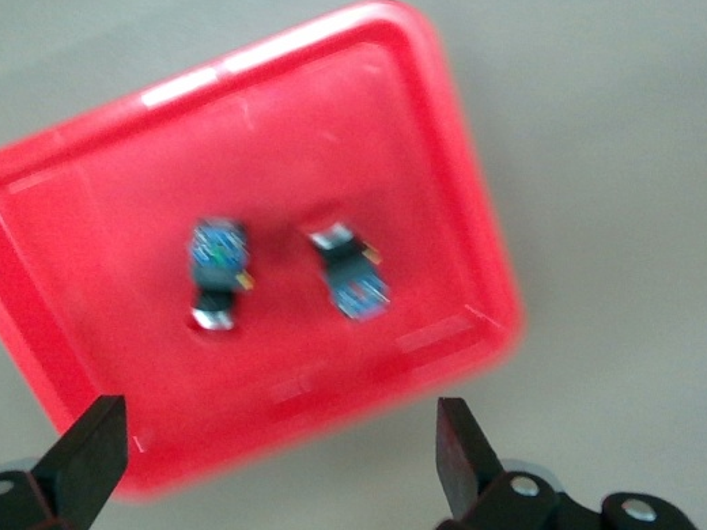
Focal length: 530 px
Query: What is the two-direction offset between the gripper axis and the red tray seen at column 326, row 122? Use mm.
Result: right 17 millimetres, up 104 millimetres
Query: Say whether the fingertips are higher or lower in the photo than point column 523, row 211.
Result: lower
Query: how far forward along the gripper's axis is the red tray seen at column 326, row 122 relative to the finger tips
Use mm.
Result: approximately 212 millimetres
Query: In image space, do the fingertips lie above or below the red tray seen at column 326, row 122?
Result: below
